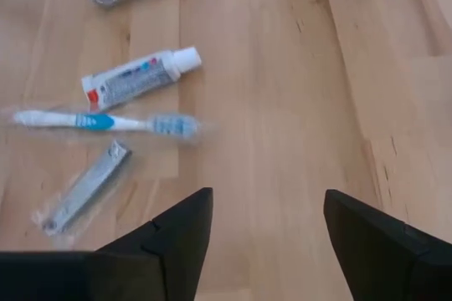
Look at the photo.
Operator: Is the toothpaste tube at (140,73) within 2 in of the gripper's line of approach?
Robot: no
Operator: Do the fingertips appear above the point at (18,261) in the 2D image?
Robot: yes
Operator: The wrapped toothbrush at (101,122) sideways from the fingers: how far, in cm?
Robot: left by 12.4 cm
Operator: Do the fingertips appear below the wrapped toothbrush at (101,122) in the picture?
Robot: yes
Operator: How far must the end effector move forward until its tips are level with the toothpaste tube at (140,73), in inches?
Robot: 5.1 in
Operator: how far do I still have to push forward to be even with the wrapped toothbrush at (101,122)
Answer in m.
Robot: 0.108 m
